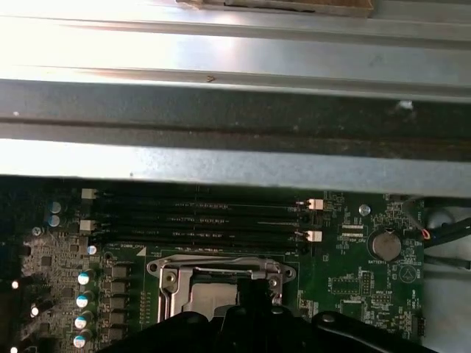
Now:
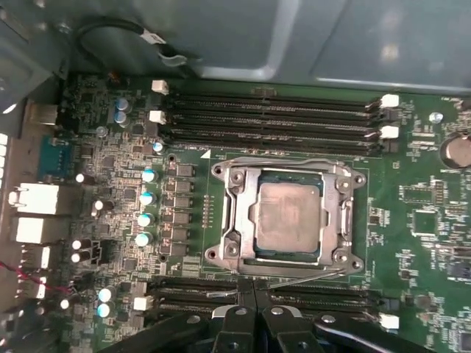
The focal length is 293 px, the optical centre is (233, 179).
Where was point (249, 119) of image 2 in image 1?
[183, 217]
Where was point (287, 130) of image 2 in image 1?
[219, 227]
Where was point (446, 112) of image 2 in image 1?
[374, 204]
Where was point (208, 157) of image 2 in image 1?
[144, 254]
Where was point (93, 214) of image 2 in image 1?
[33, 312]
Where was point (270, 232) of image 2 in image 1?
hidden
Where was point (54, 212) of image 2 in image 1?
out of view
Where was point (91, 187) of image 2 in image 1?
[30, 287]
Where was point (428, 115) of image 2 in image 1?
[358, 208]
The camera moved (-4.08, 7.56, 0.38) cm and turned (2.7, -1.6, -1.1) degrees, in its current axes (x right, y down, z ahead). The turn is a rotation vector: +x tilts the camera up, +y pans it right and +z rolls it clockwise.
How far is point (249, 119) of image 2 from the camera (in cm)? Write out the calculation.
Same point in image 1: (183, 217)
Lens distortion: small
Without the rotation = (183, 217) rotated by (-2.7, 1.6, 1.1) degrees = (190, 230)
Disparity in y = 230 - 119 = 111 px
Pixels from centre = 230 - 179 = 51 px
Depth = (focal length * move down - pixels from centre * move ahead) / disparity = (293 * 7.56 - 51 * 0.38) / 111 = (2215.08 - 19.38) / 111 = 2195.7 / 111 = 19.8 cm
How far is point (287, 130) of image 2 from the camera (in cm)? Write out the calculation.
Same point in image 1: (219, 227)
Lens distortion: small
Without the rotation = (219, 227) rotated by (-2.7, 1.6, 1.1) degrees = (226, 241)
Disparity in y = 241 - 130 = 111 px
Pixels from centre = 241 - 179 = 62 px
Depth = (focal length * move down - pixels from centre * move ahead) / disparity = (293 * 7.56 - 62 * 0.38) / 111 = (2215.08 - 23.56) / 111 = 2191.52 / 111 = 19.7 cm
